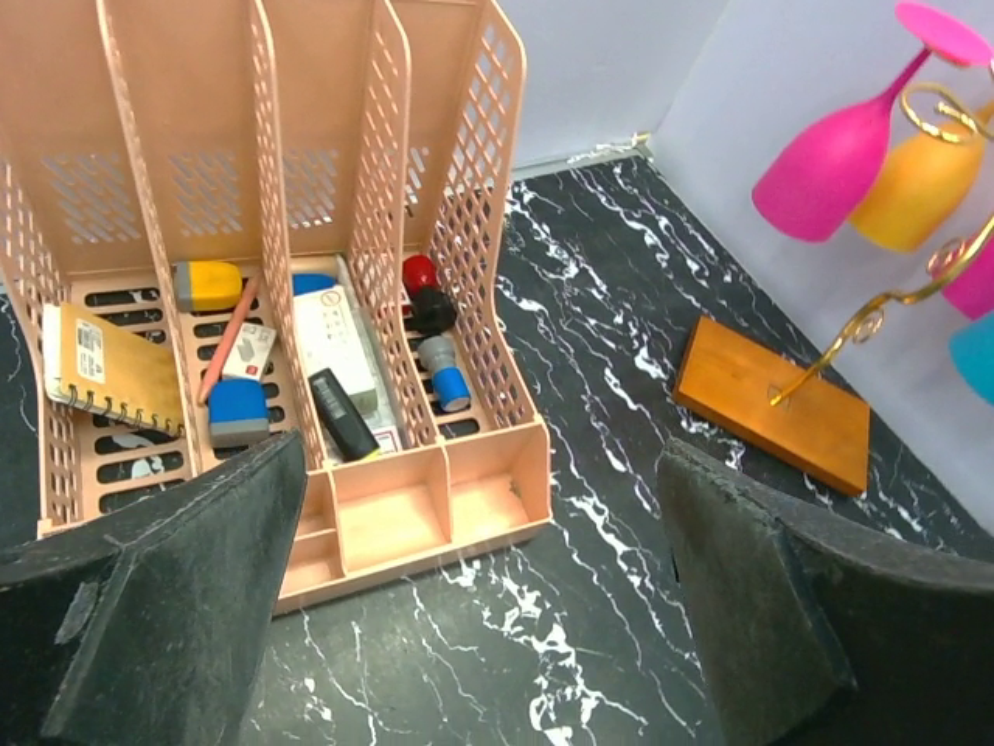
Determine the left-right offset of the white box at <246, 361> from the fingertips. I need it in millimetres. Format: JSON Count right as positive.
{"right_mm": -198}
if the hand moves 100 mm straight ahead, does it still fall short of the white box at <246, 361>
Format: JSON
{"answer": true}
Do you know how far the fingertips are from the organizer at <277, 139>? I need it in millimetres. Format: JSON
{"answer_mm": 292}
